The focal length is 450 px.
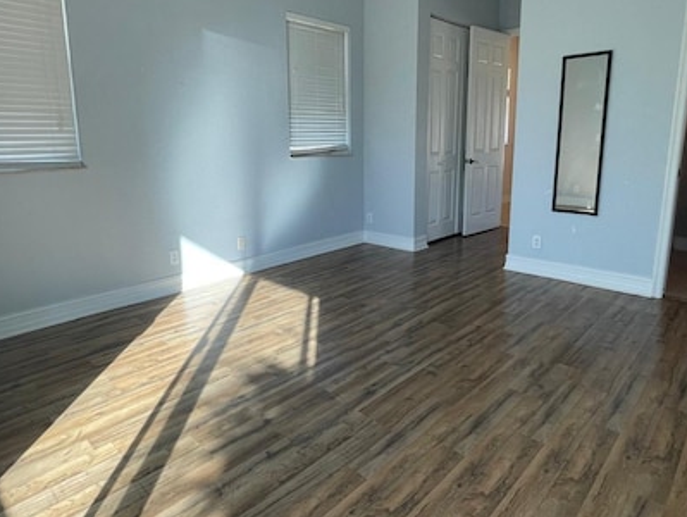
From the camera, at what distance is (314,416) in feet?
6.89

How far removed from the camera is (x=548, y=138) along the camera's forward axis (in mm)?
3742

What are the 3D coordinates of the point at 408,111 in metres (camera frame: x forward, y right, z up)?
(4.49, 0.65, 1.51)

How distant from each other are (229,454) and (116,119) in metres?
2.34

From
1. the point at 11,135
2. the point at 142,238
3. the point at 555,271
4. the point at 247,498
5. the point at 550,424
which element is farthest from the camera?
the point at 555,271

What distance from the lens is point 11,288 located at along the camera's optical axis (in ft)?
9.01

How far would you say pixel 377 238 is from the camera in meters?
5.10

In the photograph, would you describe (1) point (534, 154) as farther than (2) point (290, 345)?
Yes

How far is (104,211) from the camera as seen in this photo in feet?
10.0

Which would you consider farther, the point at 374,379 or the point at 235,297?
the point at 235,297

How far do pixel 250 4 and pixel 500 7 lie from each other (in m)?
3.32

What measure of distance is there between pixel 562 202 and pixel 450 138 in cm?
165

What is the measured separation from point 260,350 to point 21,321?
1561mm

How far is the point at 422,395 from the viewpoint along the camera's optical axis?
2260 mm

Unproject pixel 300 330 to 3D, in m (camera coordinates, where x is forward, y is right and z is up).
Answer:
(2.96, -0.28, -0.44)

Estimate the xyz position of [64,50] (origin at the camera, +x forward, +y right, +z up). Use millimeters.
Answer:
(2689, -1786, 1333)

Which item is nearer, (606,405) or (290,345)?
(606,405)

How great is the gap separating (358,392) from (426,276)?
190cm

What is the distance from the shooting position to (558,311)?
3.28 metres

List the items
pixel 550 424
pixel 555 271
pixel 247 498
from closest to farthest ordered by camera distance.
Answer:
pixel 247 498 → pixel 550 424 → pixel 555 271

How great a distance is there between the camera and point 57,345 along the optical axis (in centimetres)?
270

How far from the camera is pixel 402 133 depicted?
181 inches

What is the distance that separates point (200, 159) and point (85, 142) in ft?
2.84
